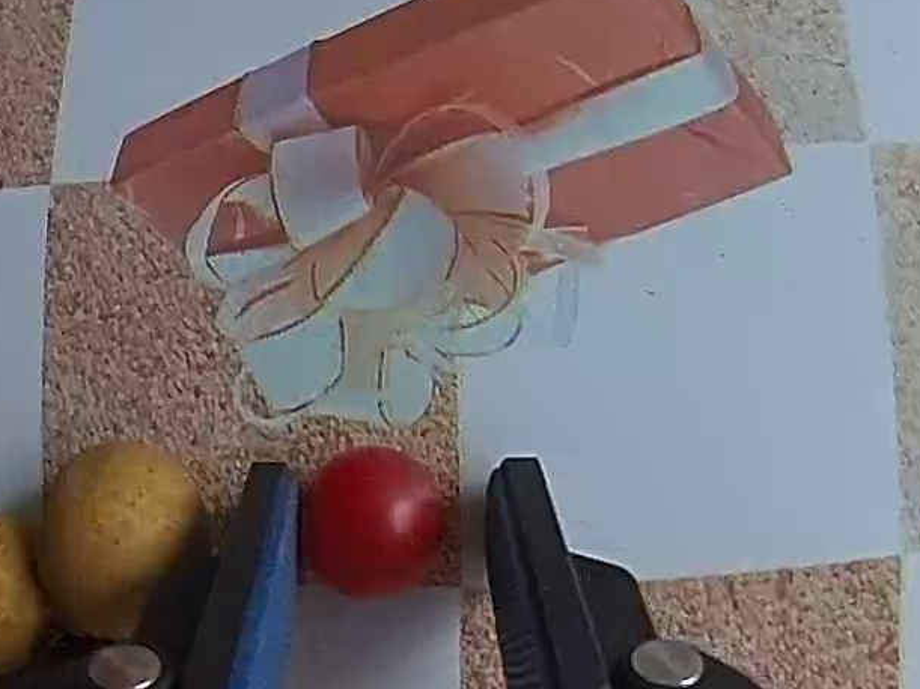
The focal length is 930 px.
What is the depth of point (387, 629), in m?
0.127
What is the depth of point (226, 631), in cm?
8.0
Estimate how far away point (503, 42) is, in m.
0.143
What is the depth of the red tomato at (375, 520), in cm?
12.7
